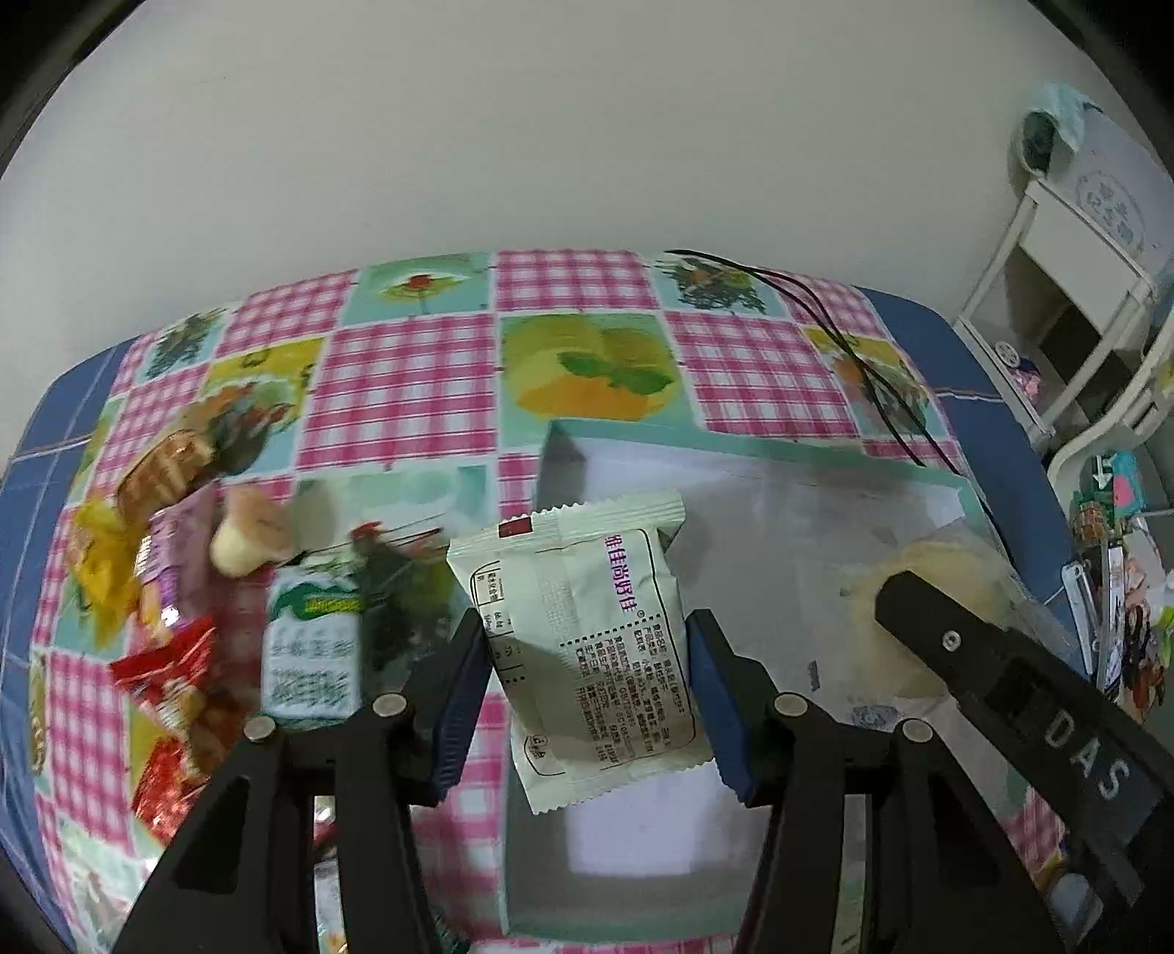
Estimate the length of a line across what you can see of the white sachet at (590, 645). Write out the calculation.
True span: about 4.9 cm
Opposite edges: (498, 675), (682, 617)
Apparent span = sqrt((682 - 498)^2 + (675 - 617)^2) = 193 px
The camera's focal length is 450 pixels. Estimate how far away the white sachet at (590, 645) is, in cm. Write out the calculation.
Distance = focal length * true span / apparent span = 450 * 4.9 / 193 = 11.4 cm
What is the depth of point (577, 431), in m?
0.225
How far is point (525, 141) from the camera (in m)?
0.264
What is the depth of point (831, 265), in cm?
38.4
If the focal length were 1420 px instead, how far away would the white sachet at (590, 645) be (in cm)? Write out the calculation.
Distance = focal length * true span / apparent span = 1420 * 4.9 / 193 = 36.1 cm
